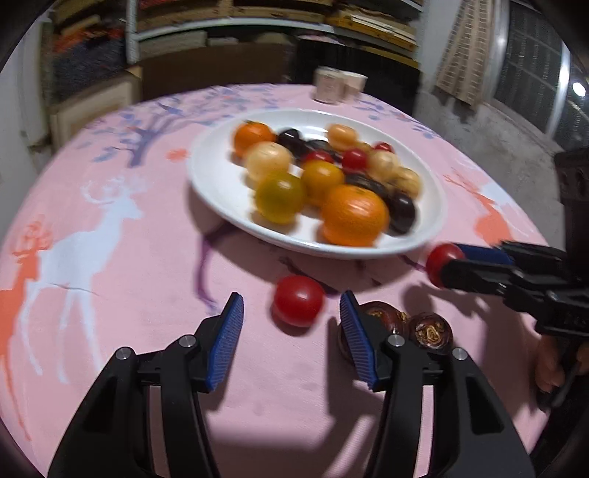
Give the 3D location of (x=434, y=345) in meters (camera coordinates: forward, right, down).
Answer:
(0.094, 0.076, 0.055)

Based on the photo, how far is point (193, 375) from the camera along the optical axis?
0.062 m

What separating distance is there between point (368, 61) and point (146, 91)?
136.6 cm

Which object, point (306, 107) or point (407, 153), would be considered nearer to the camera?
point (407, 153)

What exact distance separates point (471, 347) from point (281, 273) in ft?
0.534

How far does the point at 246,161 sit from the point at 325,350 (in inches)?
6.31

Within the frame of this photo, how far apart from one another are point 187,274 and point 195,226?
1.77 inches

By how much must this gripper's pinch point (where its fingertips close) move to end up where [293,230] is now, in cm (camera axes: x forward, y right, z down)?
(3.8, 0.2, -4.4)

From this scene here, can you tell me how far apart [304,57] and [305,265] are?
1.424 meters

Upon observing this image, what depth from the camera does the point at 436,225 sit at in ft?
0.503

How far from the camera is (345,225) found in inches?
5.36

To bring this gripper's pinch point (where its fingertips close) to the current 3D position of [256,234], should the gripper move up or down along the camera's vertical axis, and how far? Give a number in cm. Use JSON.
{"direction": "up", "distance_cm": 4.0}

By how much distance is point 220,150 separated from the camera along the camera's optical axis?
0.222 meters

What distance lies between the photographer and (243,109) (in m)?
0.376

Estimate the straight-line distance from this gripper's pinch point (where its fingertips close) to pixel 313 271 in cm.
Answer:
3.3

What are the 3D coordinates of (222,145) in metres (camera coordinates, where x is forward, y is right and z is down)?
(0.226, -0.076, -0.107)

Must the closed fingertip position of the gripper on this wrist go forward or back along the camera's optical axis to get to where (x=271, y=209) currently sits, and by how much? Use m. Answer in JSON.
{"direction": "forward", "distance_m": 0.019}

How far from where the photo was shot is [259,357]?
0.114 meters

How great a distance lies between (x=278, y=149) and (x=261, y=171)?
0.025 m

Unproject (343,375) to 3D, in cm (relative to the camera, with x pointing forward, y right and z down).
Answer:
(11.1, 3.0, 7.6)

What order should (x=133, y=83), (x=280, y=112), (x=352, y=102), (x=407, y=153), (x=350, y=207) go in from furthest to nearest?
(x=133, y=83), (x=352, y=102), (x=280, y=112), (x=407, y=153), (x=350, y=207)

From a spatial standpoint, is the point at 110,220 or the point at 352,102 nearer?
the point at 110,220

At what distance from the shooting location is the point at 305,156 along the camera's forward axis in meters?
0.201

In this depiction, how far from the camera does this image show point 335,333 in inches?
5.05

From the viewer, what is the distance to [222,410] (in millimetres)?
91

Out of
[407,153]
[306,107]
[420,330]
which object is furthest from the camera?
[306,107]
